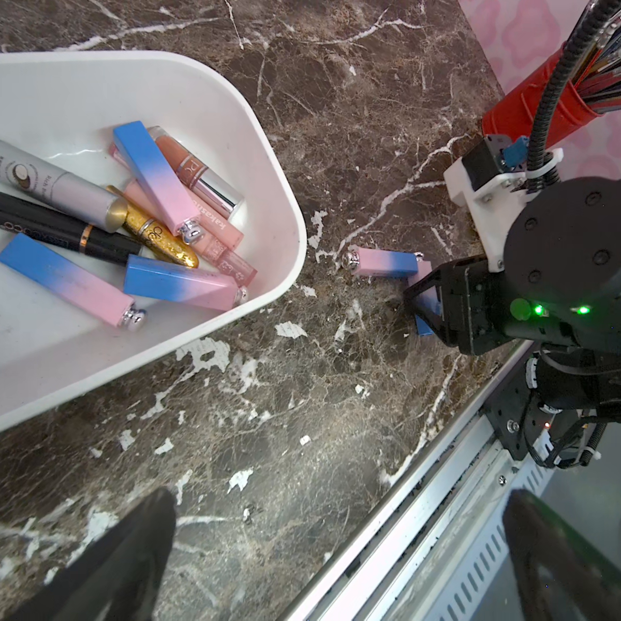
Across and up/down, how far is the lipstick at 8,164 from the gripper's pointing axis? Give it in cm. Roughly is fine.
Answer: 19 centimeters to the left, then 7 centimeters up
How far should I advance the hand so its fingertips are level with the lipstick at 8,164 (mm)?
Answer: 154 millimeters
